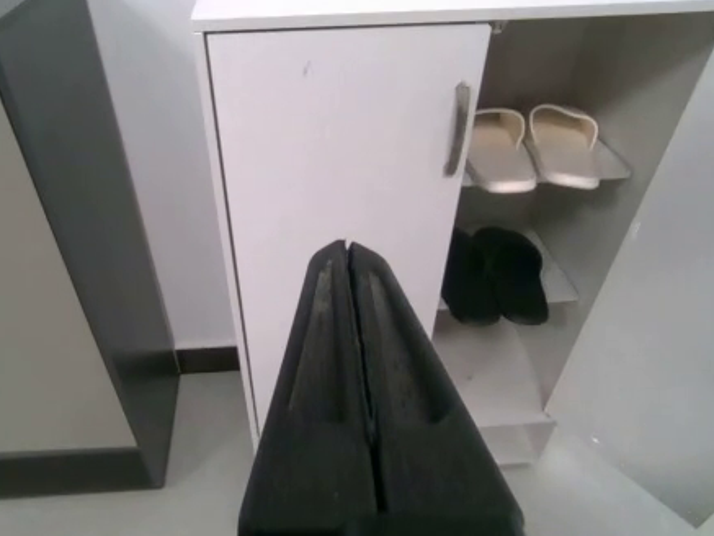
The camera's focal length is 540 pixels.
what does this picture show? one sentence A gripper in front of a white, partly open shoe cabinet with slippers on its shelves.
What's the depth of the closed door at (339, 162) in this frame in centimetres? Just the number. 51.3
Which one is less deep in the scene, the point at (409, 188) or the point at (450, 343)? point at (409, 188)
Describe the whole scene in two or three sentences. A white cabinet stands on a pale floor with its left door shut and its right door open, showing shelves with a light pair of slippers above a black pair. A grey-sided piece of furniture is at the left edge. Dark gripper fingers reach up from the bottom of the view.
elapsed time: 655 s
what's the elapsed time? 655 s
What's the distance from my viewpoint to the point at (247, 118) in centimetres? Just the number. 47.2
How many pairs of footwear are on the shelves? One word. Two
